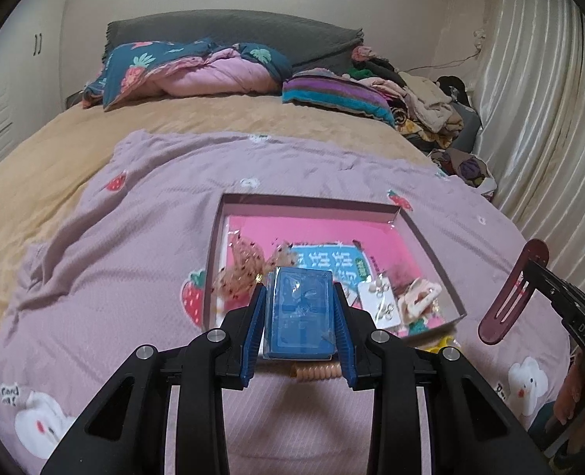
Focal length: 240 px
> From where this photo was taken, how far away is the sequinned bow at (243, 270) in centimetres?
24.6 centimeters.
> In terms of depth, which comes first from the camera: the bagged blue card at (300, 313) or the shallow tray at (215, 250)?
The bagged blue card.
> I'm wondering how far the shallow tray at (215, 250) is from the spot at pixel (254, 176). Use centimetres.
20.2 centimeters.
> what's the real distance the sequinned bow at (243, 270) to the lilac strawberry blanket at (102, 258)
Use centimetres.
19.0 centimeters.
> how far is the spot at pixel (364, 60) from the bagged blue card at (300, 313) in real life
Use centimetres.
199.3 centimeters.
